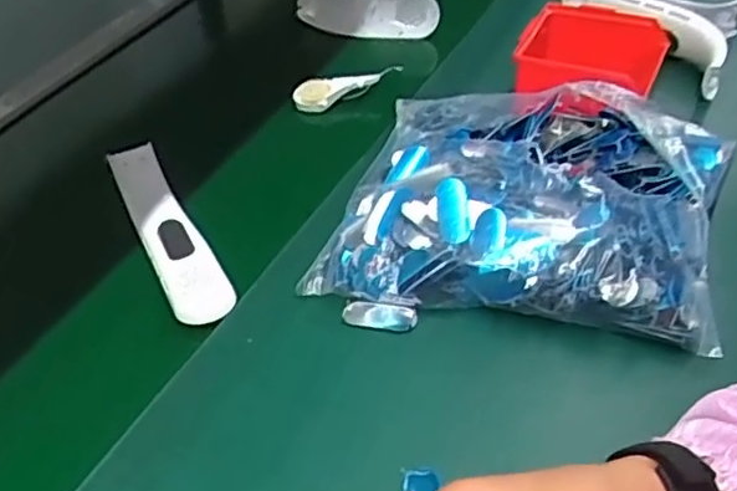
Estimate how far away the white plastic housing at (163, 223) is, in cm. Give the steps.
Opposite edges: (132, 148), (214, 323)
Actual size ~ 16.8 cm
Size in pixels = sqrt((214 - 132)**2 + (323 - 148)**2) = 193 px
Focal length ~ 730 px
Depth = focal length * actual size / size in pixels = 730 * 16.8 / 193 = 63.5 cm
